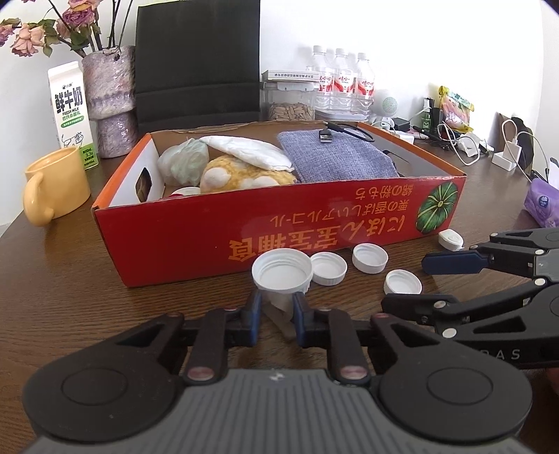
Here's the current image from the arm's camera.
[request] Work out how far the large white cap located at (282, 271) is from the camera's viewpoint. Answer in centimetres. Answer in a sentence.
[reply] The large white cap located at (282, 271) sits 16.6 centimetres from the camera.
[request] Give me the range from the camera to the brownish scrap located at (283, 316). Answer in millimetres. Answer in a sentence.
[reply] In this image, the depth of the brownish scrap located at (283, 316) is roughly 159 millimetres.
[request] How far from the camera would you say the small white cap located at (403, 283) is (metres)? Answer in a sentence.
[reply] Relative to the camera, the small white cap located at (403, 283) sits at a depth of 0.180 metres.
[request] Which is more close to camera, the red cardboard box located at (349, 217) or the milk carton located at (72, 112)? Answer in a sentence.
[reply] Weighing the red cardboard box located at (349, 217) against the milk carton located at (72, 112) for camera distance, the nearer is the red cardboard box.
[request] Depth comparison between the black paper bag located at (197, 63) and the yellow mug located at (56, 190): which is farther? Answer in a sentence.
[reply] Of the black paper bag located at (197, 63) and the yellow mug located at (56, 190), the camera is farther from the black paper bag.
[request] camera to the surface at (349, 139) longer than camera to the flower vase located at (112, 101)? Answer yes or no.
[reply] No.
